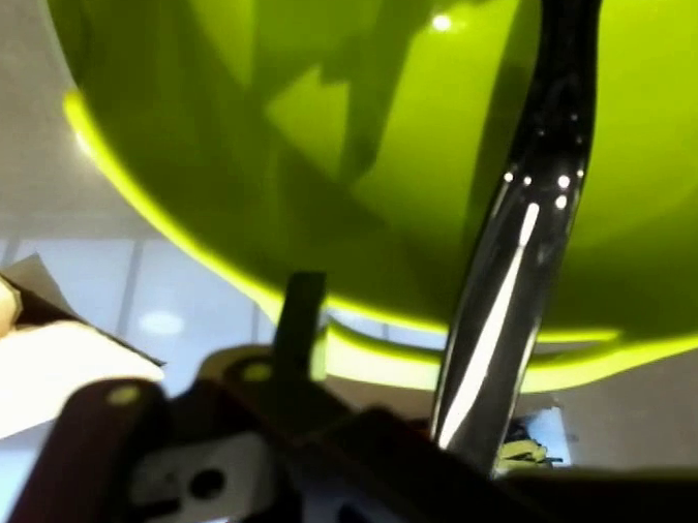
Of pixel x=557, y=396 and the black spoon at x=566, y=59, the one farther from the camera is pixel x=557, y=396.
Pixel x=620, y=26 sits 195 mm from the camera.
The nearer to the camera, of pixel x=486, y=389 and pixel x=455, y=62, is pixel x=486, y=389.
